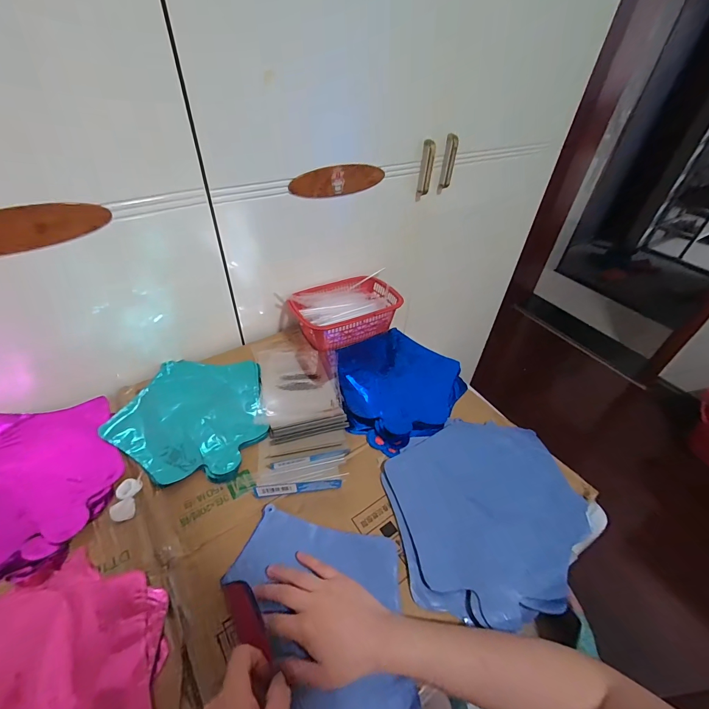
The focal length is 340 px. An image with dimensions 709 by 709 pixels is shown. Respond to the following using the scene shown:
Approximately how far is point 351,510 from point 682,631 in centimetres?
188.4

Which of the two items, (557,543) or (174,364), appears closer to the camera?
(557,543)

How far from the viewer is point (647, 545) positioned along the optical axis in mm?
1510

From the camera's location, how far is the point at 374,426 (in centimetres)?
54.4

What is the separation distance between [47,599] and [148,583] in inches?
3.95

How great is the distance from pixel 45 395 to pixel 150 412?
0.165m

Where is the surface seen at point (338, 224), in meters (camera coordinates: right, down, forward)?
(-0.031, -0.256, 0.678)

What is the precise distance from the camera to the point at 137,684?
0.319 meters

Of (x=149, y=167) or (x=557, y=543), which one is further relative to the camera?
(x=149, y=167)

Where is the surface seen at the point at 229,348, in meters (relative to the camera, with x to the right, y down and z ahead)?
(-0.256, -0.013, 0.707)

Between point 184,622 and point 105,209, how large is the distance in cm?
50.9

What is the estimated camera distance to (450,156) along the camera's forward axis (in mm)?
716

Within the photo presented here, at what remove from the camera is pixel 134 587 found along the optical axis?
372mm

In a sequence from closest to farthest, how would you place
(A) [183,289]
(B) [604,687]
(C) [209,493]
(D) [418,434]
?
(B) [604,687] → (C) [209,493] → (D) [418,434] → (A) [183,289]

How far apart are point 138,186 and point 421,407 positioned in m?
0.625

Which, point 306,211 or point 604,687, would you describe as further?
point 306,211

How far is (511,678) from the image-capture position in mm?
316

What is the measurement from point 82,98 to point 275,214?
0.337 metres

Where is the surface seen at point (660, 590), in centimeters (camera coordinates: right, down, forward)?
(127.8, 98.6, 143.6)

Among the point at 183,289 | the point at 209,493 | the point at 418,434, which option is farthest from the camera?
the point at 183,289

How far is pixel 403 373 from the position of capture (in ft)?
2.079

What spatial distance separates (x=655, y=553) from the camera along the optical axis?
4.801 feet

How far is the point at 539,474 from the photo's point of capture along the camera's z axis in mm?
517
